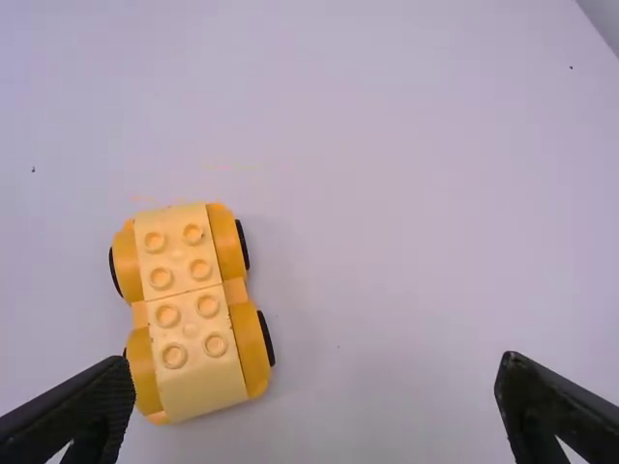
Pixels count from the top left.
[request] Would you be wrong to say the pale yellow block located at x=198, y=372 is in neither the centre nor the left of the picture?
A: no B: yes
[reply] B: yes
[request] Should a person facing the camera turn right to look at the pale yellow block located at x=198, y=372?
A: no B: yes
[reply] B: yes
